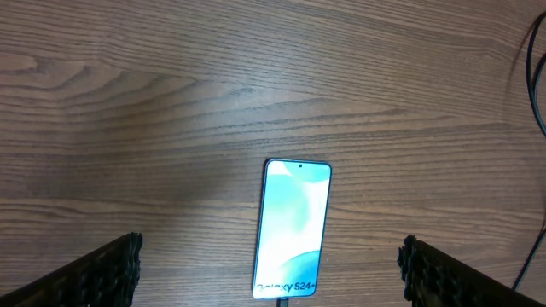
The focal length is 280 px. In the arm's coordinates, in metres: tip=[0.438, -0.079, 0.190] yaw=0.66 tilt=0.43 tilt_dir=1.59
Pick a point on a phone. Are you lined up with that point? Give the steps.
Phone: at (296, 179)
Where the gripper would land: (221, 166)
Offset right in the image ≈ 0.078 m
Offset up in the image ≈ -0.015 m
Image right, in the arm's axes = (cos(yaw), sin(yaw)) = (cos(0.66), sin(0.66)) = (0.790, 0.613)
Image up, in the arm's axes = (-sin(yaw), cos(yaw)) = (-0.613, 0.790)
Move = offset right * image right + offset up * image up = 0.078 * (0.790, 0.613) + (-0.015) * (-0.613, 0.790) = (0.071, 0.036) m
Goal = tip + move = (0.438, -0.079) + (0.071, 0.036) = (0.509, -0.043) m
Distance to move = sqrt(0.071^2 + 0.036^2) = 0.080 m
Lined up (within 0.02 m)? 0.080 >= 0.02, so no
